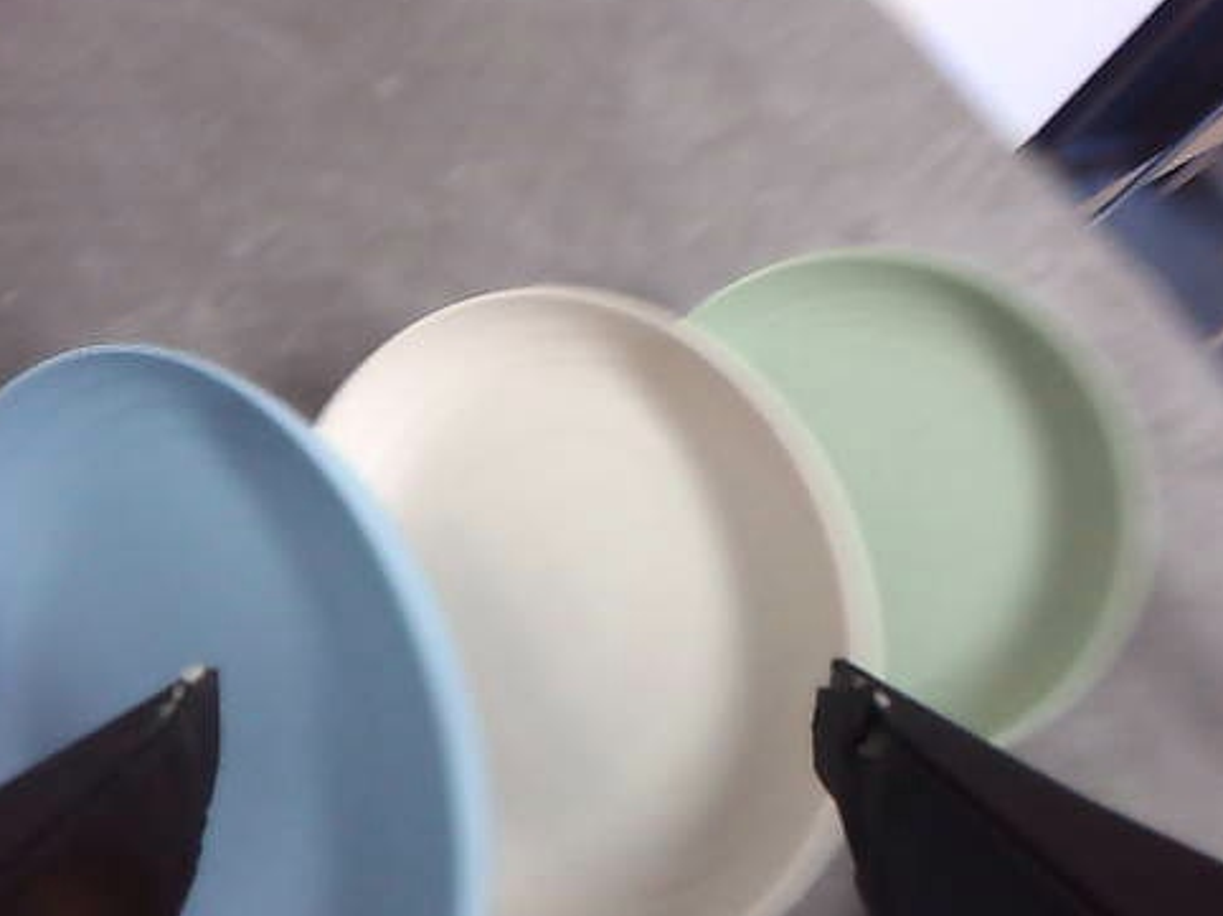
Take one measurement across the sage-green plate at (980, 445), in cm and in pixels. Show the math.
Real span ≈ 18.2 cm
Edges: (845, 251), (1082, 685)
Apparent span = √((1082 − 845)² + (685 − 251)²) = 494 px
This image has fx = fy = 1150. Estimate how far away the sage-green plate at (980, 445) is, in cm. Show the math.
Depth = focal length × real span ÷ apparent span = 1150 × 18.2 ÷ 494 = 42.4 cm
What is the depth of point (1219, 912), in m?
0.078
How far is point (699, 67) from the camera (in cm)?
80.2
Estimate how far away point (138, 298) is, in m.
0.483
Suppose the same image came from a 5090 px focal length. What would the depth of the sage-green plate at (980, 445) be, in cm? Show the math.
Depth = focal length × real span ÷ apparent span = 5090 × 18.2 ÷ 494 = 187.5 cm
